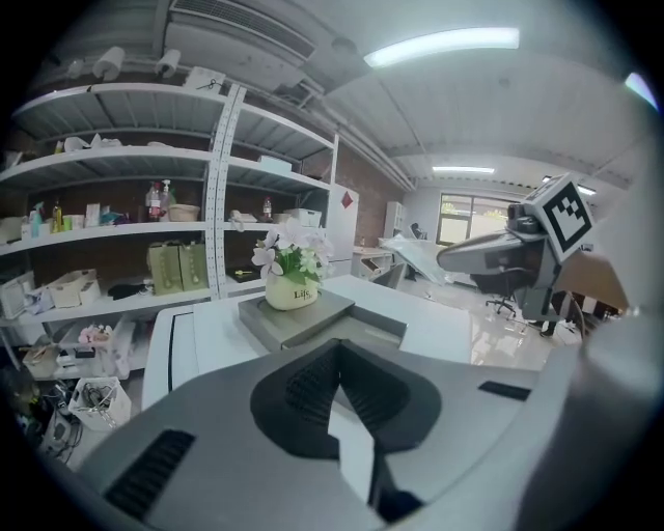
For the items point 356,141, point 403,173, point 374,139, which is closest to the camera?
point 356,141

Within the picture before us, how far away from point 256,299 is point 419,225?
16.430ft

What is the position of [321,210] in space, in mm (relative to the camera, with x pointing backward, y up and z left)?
(-1529, 555, 132)

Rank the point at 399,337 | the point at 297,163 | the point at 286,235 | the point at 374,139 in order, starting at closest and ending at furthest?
the point at 286,235 < the point at 399,337 < the point at 297,163 < the point at 374,139

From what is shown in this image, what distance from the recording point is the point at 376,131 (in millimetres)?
2200

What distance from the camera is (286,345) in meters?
0.24

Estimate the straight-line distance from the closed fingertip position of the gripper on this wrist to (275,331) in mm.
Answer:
193

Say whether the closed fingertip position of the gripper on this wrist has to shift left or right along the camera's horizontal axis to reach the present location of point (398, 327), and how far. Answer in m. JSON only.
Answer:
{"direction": "right", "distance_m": 0.146}

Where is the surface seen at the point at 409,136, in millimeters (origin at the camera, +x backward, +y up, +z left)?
(-2183, 2310, -1347)

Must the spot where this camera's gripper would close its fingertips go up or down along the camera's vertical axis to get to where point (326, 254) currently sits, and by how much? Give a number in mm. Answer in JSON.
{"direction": "up", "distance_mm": 74}

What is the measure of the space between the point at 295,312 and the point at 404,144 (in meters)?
3.60

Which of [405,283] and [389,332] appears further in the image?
[405,283]

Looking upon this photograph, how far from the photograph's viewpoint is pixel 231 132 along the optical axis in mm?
695

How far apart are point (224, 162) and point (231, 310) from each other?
911 millimetres

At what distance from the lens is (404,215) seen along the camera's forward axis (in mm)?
3960

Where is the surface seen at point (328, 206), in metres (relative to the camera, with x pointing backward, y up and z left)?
(-1.438, 0.552, 0.055)

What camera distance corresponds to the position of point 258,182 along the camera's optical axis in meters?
1.26

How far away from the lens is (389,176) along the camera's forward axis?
334.6 centimetres

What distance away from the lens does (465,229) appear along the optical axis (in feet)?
12.21

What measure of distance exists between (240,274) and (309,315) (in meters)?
1.05

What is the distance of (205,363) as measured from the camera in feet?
0.65

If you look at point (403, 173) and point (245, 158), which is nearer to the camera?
point (245, 158)

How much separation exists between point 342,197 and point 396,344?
1.61 meters

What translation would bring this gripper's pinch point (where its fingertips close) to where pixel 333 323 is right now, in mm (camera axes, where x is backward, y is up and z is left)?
(-260, -90, 9)

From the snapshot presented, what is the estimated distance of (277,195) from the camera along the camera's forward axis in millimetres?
1644

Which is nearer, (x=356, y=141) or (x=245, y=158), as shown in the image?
(x=245, y=158)

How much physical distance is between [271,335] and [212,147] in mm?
1657
